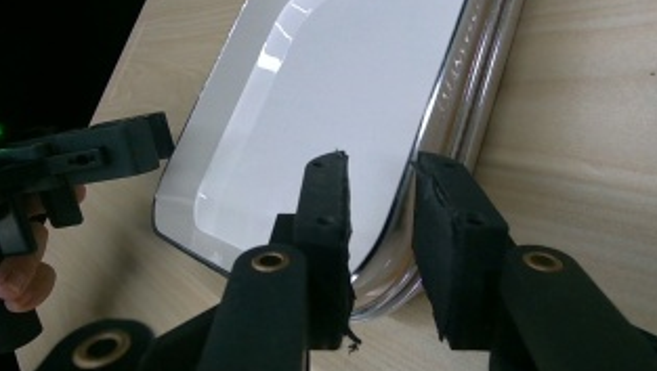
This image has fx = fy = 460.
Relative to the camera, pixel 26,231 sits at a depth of 21.5 centimeters.
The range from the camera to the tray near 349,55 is 19.2 centimeters.
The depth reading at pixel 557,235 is 11.9 centimeters.
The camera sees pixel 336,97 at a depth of 18.9 centimeters.
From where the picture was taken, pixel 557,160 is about 12.5 centimeters away.
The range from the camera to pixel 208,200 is 23.3 centimeters.
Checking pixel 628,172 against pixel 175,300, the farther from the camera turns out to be pixel 175,300.
